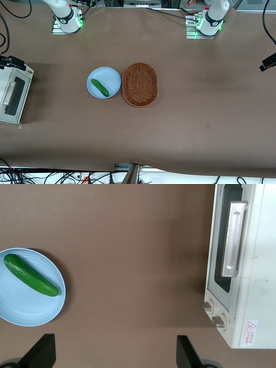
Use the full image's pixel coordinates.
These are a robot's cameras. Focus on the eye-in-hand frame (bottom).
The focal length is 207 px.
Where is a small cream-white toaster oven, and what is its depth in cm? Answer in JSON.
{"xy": [271, 238], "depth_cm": 33.7}
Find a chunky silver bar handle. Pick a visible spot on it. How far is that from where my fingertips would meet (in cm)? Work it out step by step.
Where the fingertips would meet: pixel (119, 335), depth ≈ 15.5 cm
Chunky silver bar handle: pixel (232, 238), depth ≈ 35.4 cm
Ahead = object depth - fingertip depth = 35.4 - 15.5 = 19.9 cm
Right of the fingertips ≈ 18.2 cm
Down from the fingertips ≈ -9.9 cm
Straight-line distance = √(ahead² + right² + down²) = √(19.9² + 18.2² + (-9.9)²) = 28.7 cm
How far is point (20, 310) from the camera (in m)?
0.583
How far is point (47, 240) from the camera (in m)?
0.541
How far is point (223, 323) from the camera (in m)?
0.423
